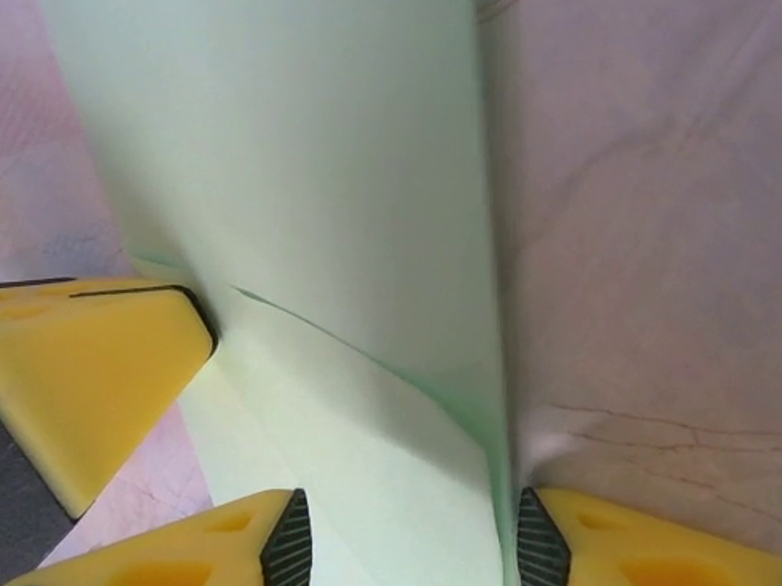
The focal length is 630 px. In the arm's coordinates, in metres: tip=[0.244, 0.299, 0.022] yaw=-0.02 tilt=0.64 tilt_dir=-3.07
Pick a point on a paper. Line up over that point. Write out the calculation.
Paper: at (379, 425)
Going straight down, the gripper lands at: (456, 471)
Gap right in the picture ~ -0.016 m
Gap up in the picture ~ 0.002 m
Picture right, in the arm's axes = (cos(yaw), sin(yaw)) = (cos(-0.02), sin(-0.02)) = (1.000, -0.020)
Picture up, in the arm's axes = (-sin(yaw), cos(yaw)) = (0.020, 1.000)
Move = gap right * picture right + gap up * picture up = -0.016 * (1.000, -0.020) + 0.002 * (0.020, 1.000) = (-0.016, 0.002) m
Goal = tip + move = (0.244, 0.299) + (-0.016, 0.002) = (0.228, 0.301) m
Distance to move = sqrt((-0.016)**2 + 0.002**2) = 0.016 m
Lined up before the move (within 0.02 m)? 0.016 < 0.02, so yes
